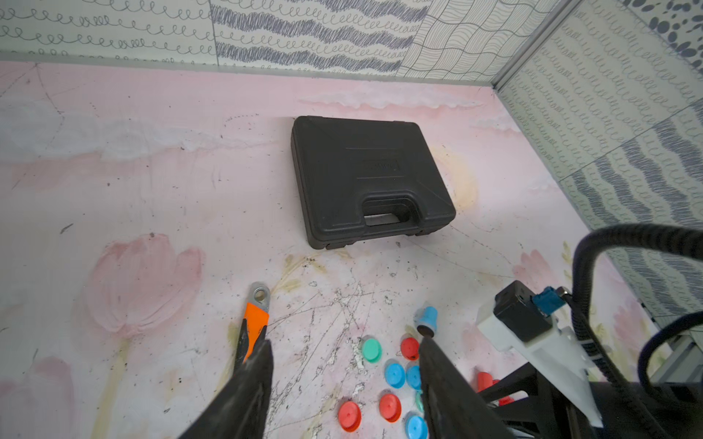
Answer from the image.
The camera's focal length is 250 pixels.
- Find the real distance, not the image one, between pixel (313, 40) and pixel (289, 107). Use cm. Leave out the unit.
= 14.7
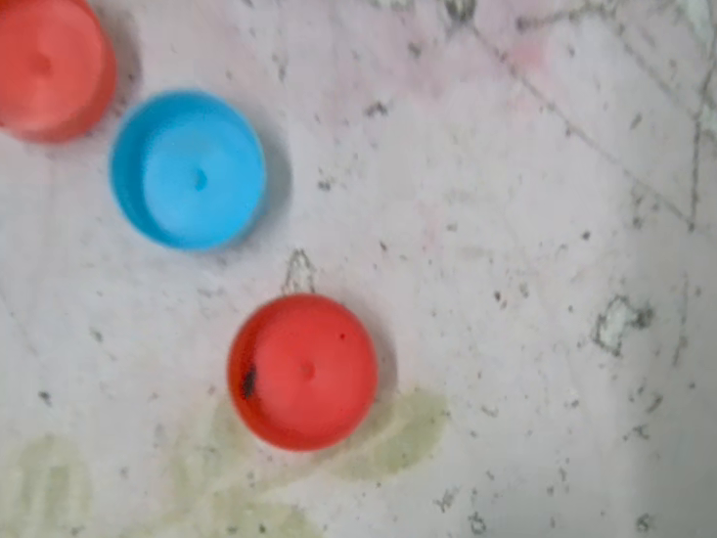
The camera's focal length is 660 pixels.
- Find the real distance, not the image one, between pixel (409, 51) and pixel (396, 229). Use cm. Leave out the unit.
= 3.2
